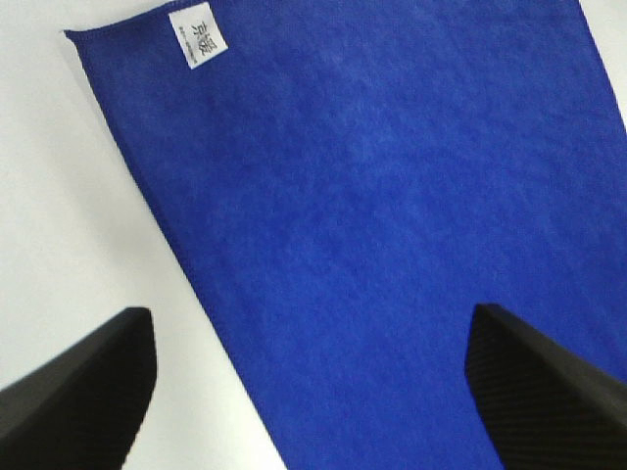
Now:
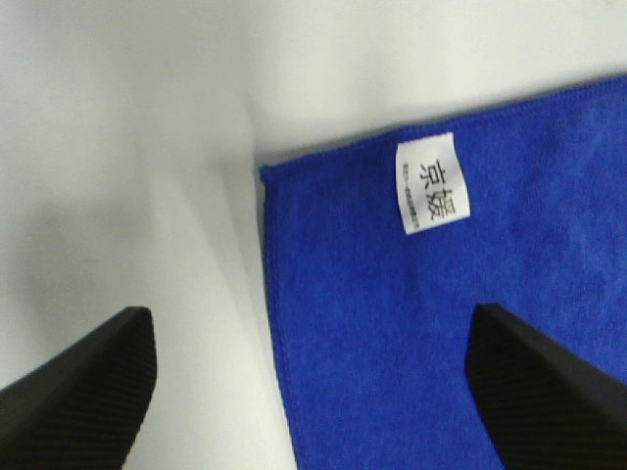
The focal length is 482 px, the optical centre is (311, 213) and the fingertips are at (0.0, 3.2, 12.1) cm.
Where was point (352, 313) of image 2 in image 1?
[174, 130]
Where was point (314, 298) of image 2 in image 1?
[144, 122]
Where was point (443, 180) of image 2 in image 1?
[205, 30]
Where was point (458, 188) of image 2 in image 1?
[214, 32]
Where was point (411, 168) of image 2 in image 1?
[185, 29]
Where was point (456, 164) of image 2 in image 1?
[213, 19]
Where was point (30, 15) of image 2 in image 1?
out of view
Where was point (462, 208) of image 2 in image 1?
[221, 43]
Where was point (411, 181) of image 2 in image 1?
[188, 37]
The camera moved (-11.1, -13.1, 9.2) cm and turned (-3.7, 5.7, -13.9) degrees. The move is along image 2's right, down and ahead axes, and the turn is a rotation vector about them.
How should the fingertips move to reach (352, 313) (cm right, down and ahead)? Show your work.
Same point in image 1: (174, 130)
Lens distortion: small
Corrected for the turn = (174, 130) rotated by (3.7, -5.7, 13.9) degrees = (148, 56)
Shift in y = 56 - 313 = -257 px
Pixels from centre = 56 - 213 = -157 px
Depth = (focal length × move down - pixels from centre × move ahead) / shift = (482 × (-13.1) - (-157) × 9.2) / (-257) = (-6314.2 - (-1444.4)) / (-257) = -4869.8 / (-257) = 18.9 cm
Right of the camera = (x - centre x) × depth / focal length = (352 - 311) × 18.9 / 482 = 1.6 cm
Down from the camera = (y - centre y) × depth / focal length = (313 - 213) × 18.9 / 482 = 3.9 cm
Offset = (right, down, depth) - fingertips = (1.6, 3.9, 18.9) - (0.0, 3.2, 12.1) = (1.6, 0.7, 6.8) cm
Would closing now pinch that exact spot? no
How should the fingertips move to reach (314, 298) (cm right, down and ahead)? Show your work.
Same point in image 1: (144, 122)
Lens distortion: small
Corrected for the turn = (144, 122) rotated by (3.7, -5.7, 13.9) degrees = (118, 40)
Shift in y = 40 - 298 = -258 px
Pixels from centre = 40 - 213 = -173 px
Depth = (focal length × move down - pixels from centre × move ahead) / shift = (482 × (-13.1) - (-173) × 9.2) / (-258) = (-6314.2 - (-1591.6)) / (-258) = -4722.6 / (-258) = 18.3 cm
Right of the camera = (x - centre x) × depth / focal length = (314 - 311) × 18.3 / 482 = 0.1 cm
Down from the camera = (y - centre y) × depth / focal length = (298 - 213) × 18.3 / 482 = 3.2 cm
Offset = (right, down, depth) - fingertips = (0.1, 3.2, 18.3) - (0.0, 3.2, 12.1) = (0.1, 0.0, 6.2) cm
Would closing now pinch that exact spot? no
